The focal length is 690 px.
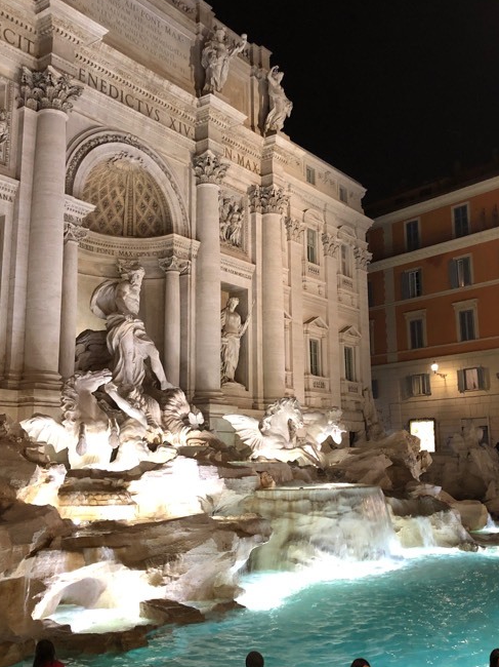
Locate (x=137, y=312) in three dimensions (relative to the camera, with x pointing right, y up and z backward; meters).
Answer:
(-2.59, 0.49, -16.04)

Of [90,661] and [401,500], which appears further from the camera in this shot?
[401,500]

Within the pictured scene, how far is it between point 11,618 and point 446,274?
25.0m

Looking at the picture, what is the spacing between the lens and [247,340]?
19.6 meters

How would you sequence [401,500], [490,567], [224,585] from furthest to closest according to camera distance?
[401,500] > [490,567] > [224,585]

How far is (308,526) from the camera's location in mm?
10896

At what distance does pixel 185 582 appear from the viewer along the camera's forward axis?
8.48 m

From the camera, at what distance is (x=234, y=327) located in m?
19.1

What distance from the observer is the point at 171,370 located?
16.9 metres

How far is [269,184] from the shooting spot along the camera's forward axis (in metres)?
20.4

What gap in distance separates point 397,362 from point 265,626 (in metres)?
23.2

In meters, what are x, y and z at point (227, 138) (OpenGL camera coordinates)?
(-0.60, 5.50, -19.43)

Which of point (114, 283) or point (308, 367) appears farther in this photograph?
point (308, 367)

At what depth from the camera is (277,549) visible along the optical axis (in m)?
10.8

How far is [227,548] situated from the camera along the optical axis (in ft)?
28.9

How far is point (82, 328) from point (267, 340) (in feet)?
18.1

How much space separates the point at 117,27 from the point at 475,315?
17.7 meters

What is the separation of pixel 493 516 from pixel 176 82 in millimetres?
14151

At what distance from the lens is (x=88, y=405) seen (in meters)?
11.6

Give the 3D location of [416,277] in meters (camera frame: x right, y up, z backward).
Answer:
(7.29, 2.44, -29.96)

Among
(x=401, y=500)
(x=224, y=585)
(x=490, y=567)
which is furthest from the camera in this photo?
(x=401, y=500)

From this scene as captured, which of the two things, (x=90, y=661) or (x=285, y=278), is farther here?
(x=285, y=278)

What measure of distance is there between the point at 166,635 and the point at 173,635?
2.9 inches
